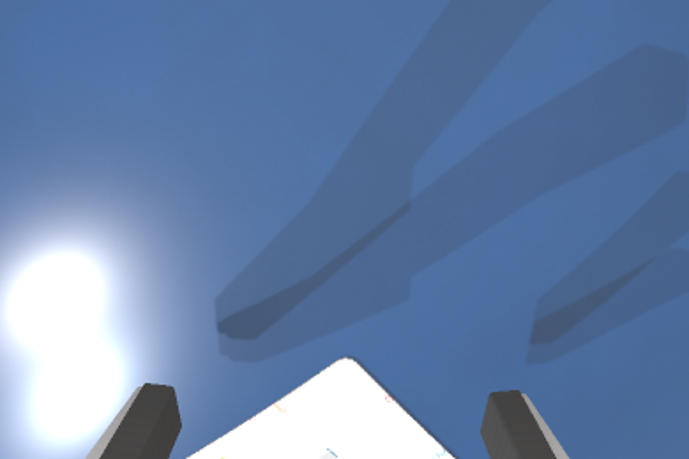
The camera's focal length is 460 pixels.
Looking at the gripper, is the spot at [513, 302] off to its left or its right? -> right
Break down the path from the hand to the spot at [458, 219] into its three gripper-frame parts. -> right 27 mm, then up 38 mm, then forward 18 mm
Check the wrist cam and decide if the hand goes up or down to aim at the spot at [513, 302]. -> up
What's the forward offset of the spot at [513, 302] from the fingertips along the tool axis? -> 17 mm
